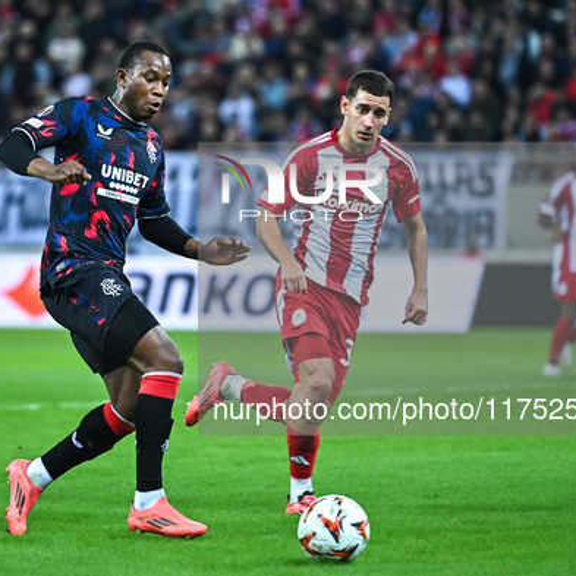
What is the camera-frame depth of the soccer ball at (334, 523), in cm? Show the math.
Edges: (297, 528), (370, 527)
True span parallel to the image plane ≈ 28.3 cm
Span in the image = √((370 - 297)² + (528 - 527)²) = 73 px
Focal length ≈ 2630 px
Distance from the camera = focal length × true span / span in the image = 2630 × 28.3 / 73 = 1019.6 cm
